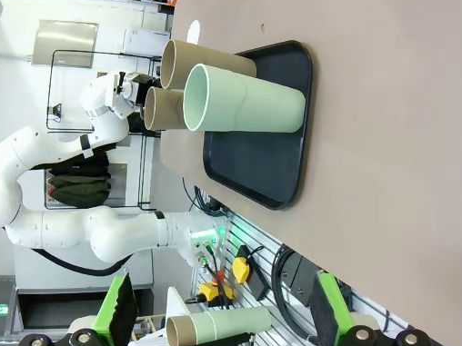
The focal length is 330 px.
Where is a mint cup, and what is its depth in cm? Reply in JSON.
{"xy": [224, 100], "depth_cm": 38.2}
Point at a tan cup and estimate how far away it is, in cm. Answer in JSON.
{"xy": [181, 56], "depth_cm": 49.1}
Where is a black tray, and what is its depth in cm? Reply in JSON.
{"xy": [258, 165], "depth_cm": 56.7}
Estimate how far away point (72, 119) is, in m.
3.922
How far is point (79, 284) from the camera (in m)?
4.498
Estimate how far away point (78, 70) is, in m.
3.794
